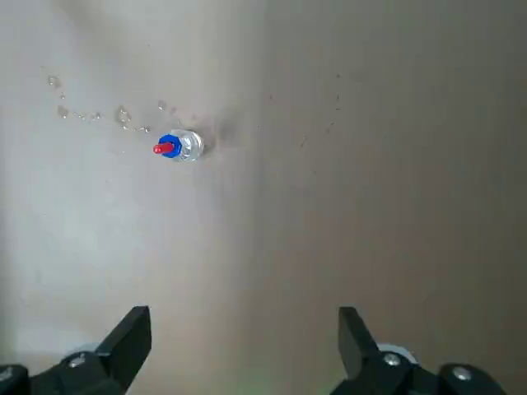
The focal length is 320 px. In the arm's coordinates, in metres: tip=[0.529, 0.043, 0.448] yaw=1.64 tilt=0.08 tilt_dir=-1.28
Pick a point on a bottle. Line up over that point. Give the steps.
Bottle: pixel (178, 147)
Going straight down, the gripper lands at: (279, 196)
Offset right in the picture ~ -0.151 m
Offset up in the picture ~ 0.090 m
Picture right, in the arm's axes = (cos(yaw), sin(yaw)) = (cos(1.64), sin(1.64)) = (-0.069, 0.998)
Picture up, in the arm's axes = (-sin(yaw), cos(yaw)) = (-0.998, -0.069)
Move = offset right * picture right + offset up * picture up = -0.151 * (-0.069, 0.998) + 0.090 * (-0.998, -0.069) = (-0.079, -0.157) m
New position = tip + move = (0.529, 0.043) + (-0.079, -0.157) = (0.450, -0.114) m
Length of the move = sqrt((-0.079)**2 + (-0.157)**2) = 0.176 m
Lined up before the move (within 0.02 m)? 0.176 >= 0.02, so no
